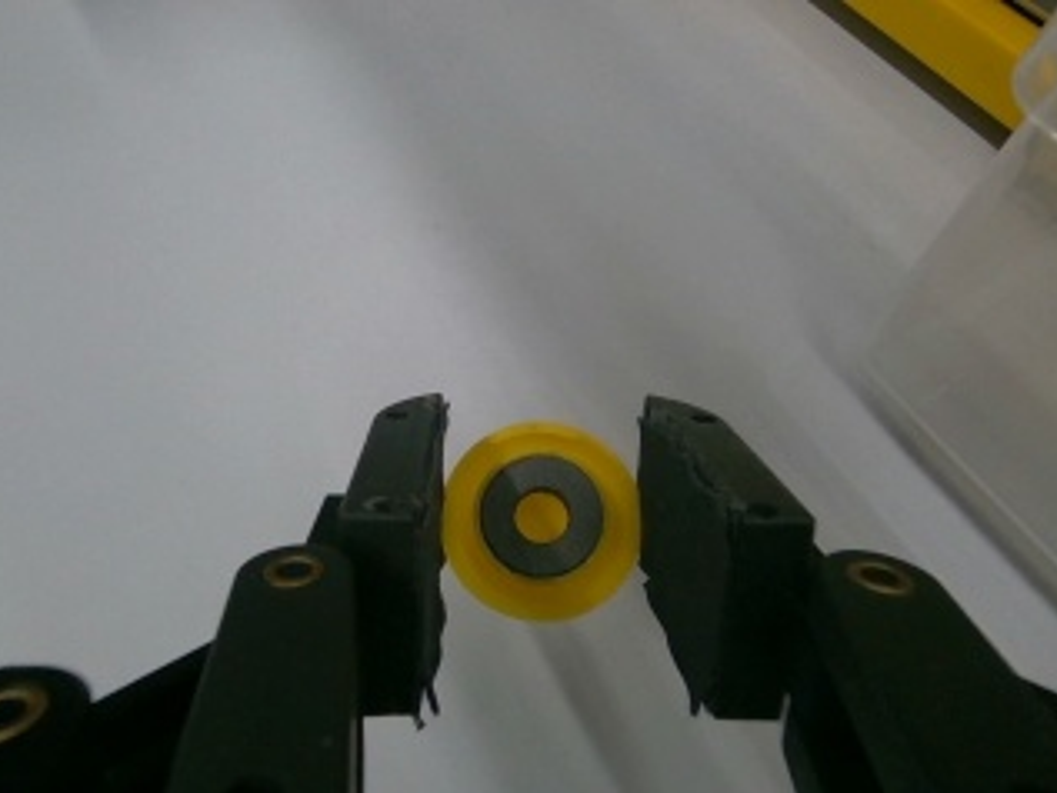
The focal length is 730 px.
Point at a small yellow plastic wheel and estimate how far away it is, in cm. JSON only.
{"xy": [541, 524], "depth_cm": 8.7}
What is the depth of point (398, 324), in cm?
16.9
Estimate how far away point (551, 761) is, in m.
0.13
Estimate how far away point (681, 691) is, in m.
0.13
